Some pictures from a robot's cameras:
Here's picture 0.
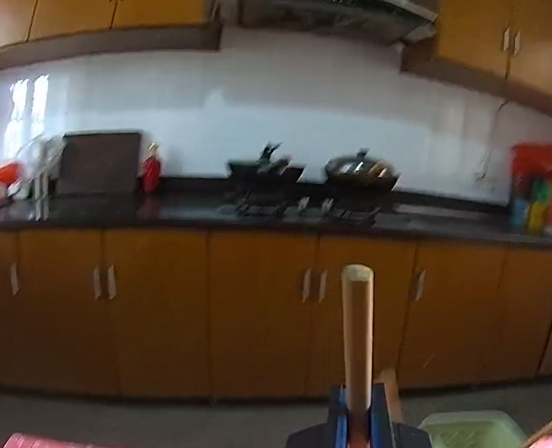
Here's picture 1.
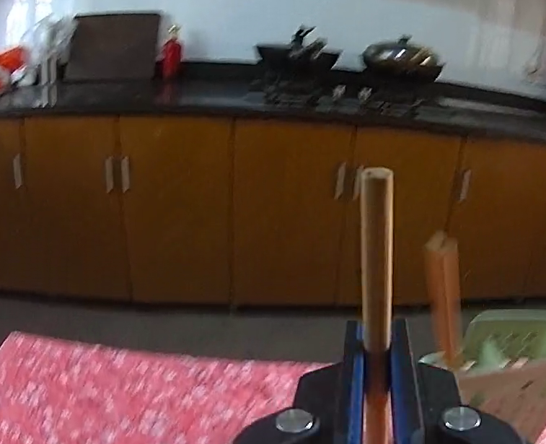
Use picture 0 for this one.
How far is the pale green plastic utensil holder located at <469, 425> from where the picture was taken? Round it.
In camera coordinates, the pale green plastic utensil holder located at <469, 425> has a depth of 0.3 m.
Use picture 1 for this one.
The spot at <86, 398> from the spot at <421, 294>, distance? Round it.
The distance separating the spot at <86, 398> and the spot at <421, 294> is roughly 1.4 m.
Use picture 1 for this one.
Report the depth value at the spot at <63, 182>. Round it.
In camera coordinates, the spot at <63, 182> has a depth of 1.4 m.
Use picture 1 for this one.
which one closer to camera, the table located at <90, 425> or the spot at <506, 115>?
When the table located at <90, 425> and the spot at <506, 115> are compared by distance to the camera, the closer is the table located at <90, 425>.
